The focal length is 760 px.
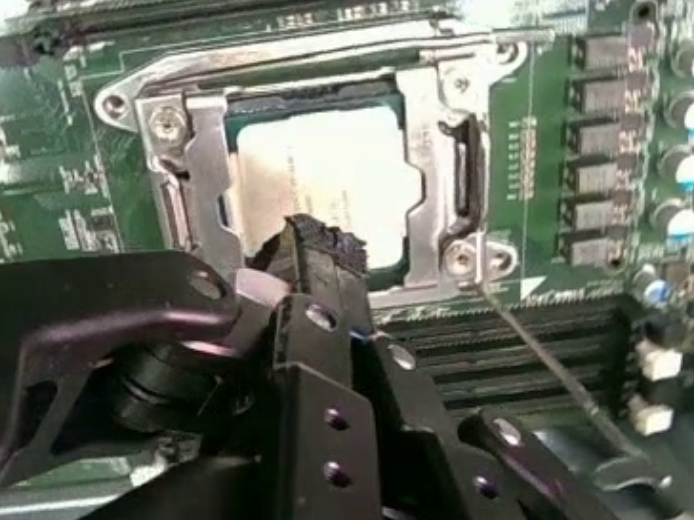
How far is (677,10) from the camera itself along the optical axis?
18.7cm

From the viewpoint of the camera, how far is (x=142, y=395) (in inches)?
4.07

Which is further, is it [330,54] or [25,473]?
[330,54]

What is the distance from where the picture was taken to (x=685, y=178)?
0.198 meters

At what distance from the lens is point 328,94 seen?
18.3cm

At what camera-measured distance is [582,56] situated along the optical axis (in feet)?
0.608

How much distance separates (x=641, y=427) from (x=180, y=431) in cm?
16.1

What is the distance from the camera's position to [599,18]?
0.610ft

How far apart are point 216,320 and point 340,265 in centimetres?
4.8

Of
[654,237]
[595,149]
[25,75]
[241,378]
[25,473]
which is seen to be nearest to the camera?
[25,473]

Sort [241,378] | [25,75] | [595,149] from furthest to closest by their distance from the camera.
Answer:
1. [595,149]
2. [25,75]
3. [241,378]

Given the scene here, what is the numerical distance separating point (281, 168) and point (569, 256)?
0.265 ft

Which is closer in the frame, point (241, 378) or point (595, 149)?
point (241, 378)

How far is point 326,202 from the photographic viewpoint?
0.624 ft

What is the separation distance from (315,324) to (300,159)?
74 millimetres

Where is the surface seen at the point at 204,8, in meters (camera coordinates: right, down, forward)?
(-0.032, -0.056, 0.171)

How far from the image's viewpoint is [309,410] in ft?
0.297

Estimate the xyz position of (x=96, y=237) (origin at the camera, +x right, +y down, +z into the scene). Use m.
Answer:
(-0.066, -0.006, 0.195)

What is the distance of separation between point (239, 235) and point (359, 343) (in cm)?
7.1

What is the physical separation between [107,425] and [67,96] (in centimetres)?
10.5

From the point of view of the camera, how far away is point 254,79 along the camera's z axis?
0.588 ft

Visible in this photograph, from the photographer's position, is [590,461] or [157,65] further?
[590,461]

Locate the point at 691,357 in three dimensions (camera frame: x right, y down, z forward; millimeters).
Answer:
(102, 29, 236)
